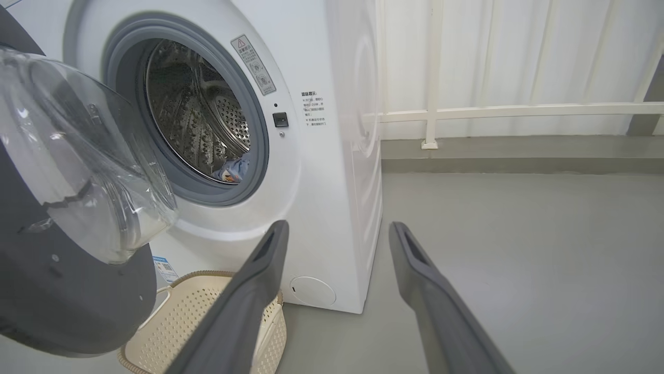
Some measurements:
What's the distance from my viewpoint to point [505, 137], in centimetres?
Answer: 107.4
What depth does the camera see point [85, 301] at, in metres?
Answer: 0.199
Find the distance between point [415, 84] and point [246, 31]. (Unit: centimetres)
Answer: 85.5
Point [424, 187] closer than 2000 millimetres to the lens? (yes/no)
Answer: yes
